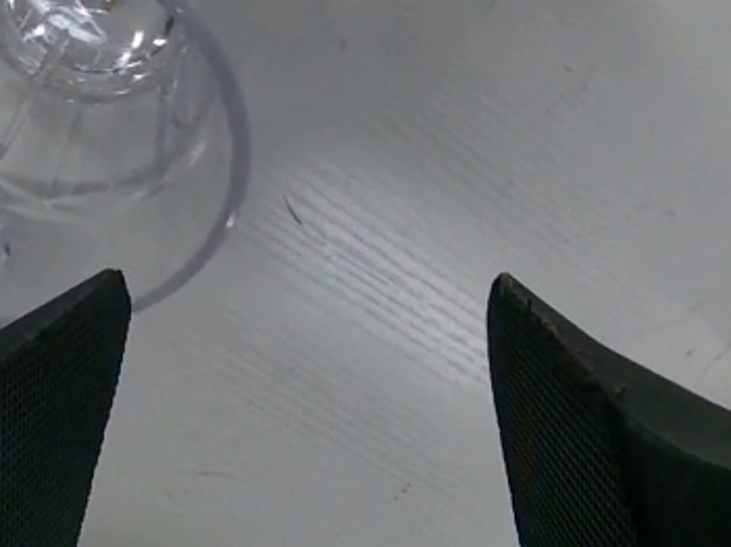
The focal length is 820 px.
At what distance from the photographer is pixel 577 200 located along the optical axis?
0.268 meters

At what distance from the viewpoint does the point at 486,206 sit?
26.6 centimetres

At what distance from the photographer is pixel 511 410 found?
0.127m

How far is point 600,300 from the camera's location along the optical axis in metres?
0.296

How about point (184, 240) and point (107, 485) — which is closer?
point (184, 240)

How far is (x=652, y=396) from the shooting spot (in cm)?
9.3

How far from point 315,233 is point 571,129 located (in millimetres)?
87

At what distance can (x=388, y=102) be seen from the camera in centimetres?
23.9

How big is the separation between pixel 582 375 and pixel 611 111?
170mm

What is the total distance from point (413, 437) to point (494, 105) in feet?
0.475

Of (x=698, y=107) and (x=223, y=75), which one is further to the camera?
(x=698, y=107)

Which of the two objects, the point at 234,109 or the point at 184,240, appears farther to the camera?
the point at 184,240

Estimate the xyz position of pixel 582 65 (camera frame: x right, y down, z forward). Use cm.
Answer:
(6.4, -6.1, 23.8)

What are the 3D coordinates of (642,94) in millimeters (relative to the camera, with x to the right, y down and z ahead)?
(84, -54, 246)

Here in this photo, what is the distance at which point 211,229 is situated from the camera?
0.259 m

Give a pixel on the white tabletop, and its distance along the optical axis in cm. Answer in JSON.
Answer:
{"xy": [607, 1], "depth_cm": 22.7}

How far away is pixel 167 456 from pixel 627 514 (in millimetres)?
268

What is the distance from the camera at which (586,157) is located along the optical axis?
25.8cm
